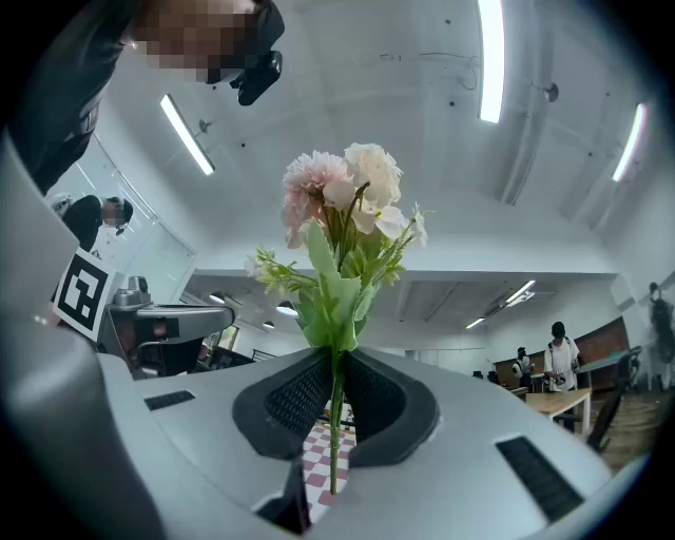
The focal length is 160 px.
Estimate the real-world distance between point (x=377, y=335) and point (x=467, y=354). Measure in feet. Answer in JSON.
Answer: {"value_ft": 15.6}
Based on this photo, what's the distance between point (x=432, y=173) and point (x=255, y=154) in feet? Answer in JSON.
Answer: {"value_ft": 10.7}
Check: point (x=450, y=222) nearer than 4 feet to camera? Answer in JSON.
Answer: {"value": false}
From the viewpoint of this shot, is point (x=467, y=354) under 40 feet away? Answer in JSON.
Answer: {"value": true}
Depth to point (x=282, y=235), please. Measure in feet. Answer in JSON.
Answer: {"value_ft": 8.8}
